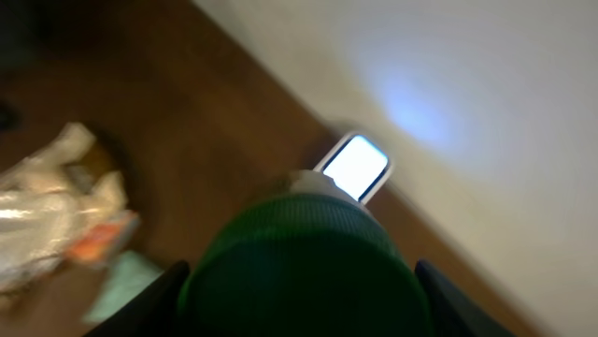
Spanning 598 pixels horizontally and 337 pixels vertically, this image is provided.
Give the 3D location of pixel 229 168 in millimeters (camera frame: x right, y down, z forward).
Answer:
(-108, 2, 492)

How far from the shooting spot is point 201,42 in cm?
59.6

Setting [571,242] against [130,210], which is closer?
[571,242]

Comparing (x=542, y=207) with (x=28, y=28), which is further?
(x=28, y=28)

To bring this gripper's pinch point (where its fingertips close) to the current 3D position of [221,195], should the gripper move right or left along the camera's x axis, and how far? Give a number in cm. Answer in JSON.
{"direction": "left", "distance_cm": 11.5}

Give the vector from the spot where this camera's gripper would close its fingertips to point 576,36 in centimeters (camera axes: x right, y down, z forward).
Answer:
(22.6, -14.1, 14.8)

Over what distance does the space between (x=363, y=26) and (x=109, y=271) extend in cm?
45.8

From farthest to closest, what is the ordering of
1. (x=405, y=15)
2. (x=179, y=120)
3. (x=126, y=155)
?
(x=179, y=120) > (x=126, y=155) > (x=405, y=15)

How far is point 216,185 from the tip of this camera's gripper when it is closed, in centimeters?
40.1

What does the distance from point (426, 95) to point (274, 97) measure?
285 millimetres

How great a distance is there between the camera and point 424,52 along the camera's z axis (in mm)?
343

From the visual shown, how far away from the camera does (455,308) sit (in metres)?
0.065

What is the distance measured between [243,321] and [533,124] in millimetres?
353

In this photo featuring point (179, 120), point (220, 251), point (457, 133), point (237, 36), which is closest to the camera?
point (220, 251)

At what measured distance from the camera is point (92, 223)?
395 millimetres

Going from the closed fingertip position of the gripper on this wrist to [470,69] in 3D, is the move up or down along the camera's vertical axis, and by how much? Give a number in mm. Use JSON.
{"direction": "up", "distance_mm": 138}

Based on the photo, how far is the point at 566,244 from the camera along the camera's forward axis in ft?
1.174

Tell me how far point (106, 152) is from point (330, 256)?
494mm

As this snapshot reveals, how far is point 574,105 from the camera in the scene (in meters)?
0.271

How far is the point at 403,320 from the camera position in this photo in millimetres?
75

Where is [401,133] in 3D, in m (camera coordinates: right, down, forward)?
(0.154, -0.050, 0.444)

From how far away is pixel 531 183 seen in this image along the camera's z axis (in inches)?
13.56

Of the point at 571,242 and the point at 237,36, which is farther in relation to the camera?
the point at 237,36

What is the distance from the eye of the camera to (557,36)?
25.1cm

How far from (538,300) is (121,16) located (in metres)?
0.869

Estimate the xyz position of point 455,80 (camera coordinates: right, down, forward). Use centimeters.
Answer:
(17.7, -9.6, 33.6)

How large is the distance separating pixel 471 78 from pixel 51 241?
0.540 metres
